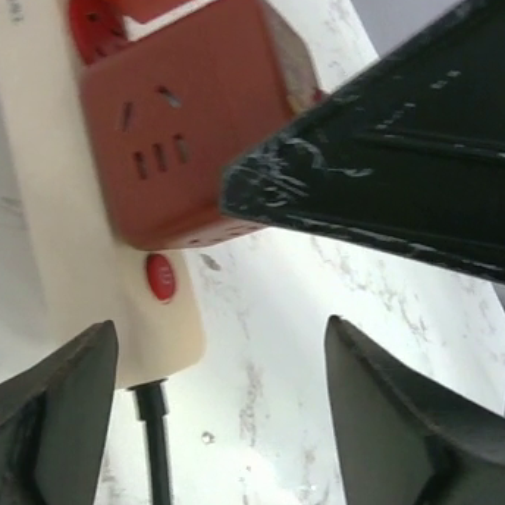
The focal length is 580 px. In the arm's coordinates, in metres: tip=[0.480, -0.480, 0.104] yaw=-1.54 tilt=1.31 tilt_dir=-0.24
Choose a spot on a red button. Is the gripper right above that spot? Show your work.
Red button: at (162, 278)
Going straight down, the gripper lands at: (145, 347)
Gap right in the picture: about 0.005 m
Gap up in the picture: about 0.022 m
Picture right, in the arm's axes = (cos(yaw), sin(yaw)) = (cos(-1.54), sin(-1.54)) = (0.031, -1.000)
Picture up, in the arm's axes = (-sin(yaw), cos(yaw)) = (1.000, 0.031)
Move = gap right * picture right + gap up * picture up = 0.005 * (0.031, -1.000) + 0.022 * (1.000, 0.031) = (0.022, -0.004) m
Goal = tip + move = (0.480, -0.480) + (0.022, -0.004) = (0.502, -0.484) m
Distance to move = sqrt(0.022^2 + (-0.004)^2) = 0.022 m
Lined up (within 0.02 m)? 0.022 >= 0.02, so no
